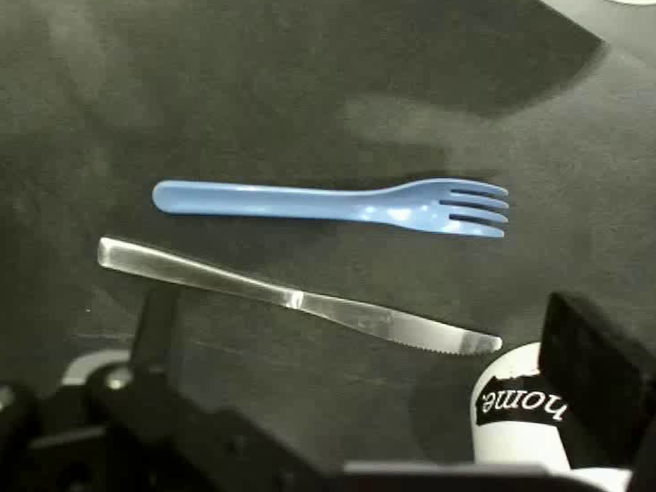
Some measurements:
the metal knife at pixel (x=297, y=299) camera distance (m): 0.353
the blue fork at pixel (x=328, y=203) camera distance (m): 0.324
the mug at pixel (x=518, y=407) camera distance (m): 0.307
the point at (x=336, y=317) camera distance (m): 0.354
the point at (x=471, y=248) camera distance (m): 0.331
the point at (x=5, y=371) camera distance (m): 0.403
